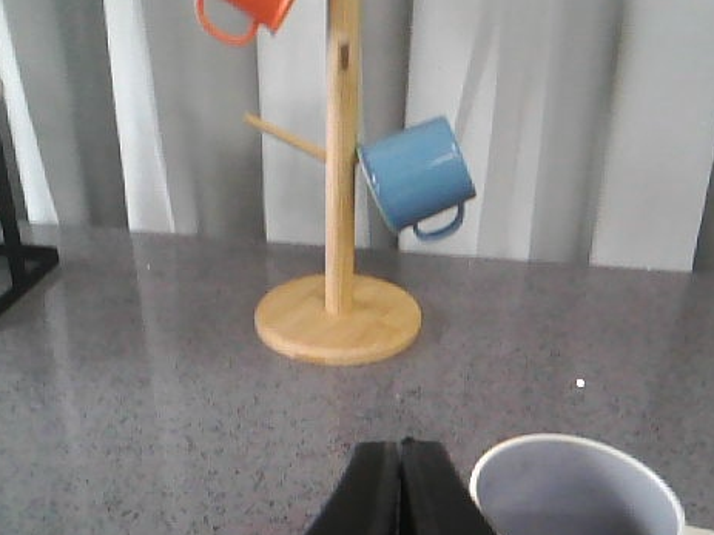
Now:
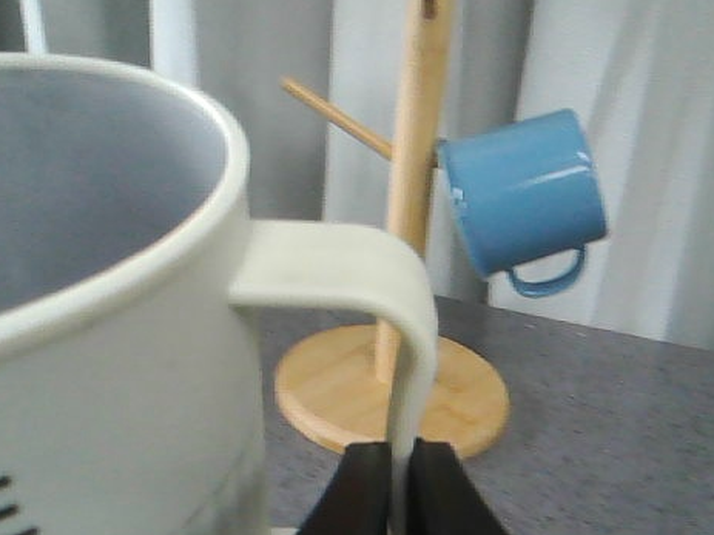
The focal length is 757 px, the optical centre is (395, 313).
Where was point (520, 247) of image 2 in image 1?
[419, 210]
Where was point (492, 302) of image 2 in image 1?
[403, 249]
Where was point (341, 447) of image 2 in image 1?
[311, 358]
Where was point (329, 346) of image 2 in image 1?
[291, 293]
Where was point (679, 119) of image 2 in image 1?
[518, 101]
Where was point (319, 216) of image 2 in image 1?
[261, 198]
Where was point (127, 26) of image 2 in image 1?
[88, 63]
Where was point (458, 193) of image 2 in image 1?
[374, 180]
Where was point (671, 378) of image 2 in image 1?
[534, 285]
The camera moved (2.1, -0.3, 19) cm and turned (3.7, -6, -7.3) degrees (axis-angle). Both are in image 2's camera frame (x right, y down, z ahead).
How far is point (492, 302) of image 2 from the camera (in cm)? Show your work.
Match in image 1: (403, 249)
Lens distortion: small
Without the rotation = (403, 249) rotated by (-3.7, 6, 7.3) degrees = (487, 304)
Disparity in x = 487 - 492 = -5 px, too small to triangulate
Depth ≈ 59.1 cm
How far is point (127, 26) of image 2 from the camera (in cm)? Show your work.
Match in image 1: (88, 63)
Lens distortion: small
Without the rotation = (88, 63) rotated by (-3.7, 6, 7.3) degrees = (211, 93)
Disparity in x = 211 - 127 = 84 px
Pixels from centre = 211 - 395 = -184 px
Depth = (focal length · move right - pixels from centre · move ahead) / disparity = (757 · 2.1 - (-184) · 19) / 84 = (1589.7 - (-3496)) / 84 = 5085.7 / 84 = 60.5 cm
